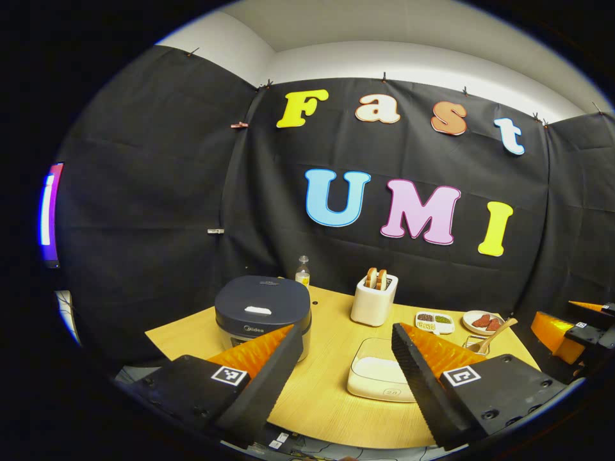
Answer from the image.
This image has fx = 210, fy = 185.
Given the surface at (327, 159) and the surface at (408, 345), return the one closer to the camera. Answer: The surface at (408, 345)
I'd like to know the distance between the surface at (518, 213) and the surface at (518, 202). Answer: 6.6 centimetres
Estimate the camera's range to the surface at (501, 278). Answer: 64.6 centimetres
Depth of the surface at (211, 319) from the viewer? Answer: 56.2 centimetres
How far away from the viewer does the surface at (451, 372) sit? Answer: 5.0 centimetres
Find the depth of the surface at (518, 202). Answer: 60.1 centimetres
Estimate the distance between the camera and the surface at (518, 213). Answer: 60.4 centimetres
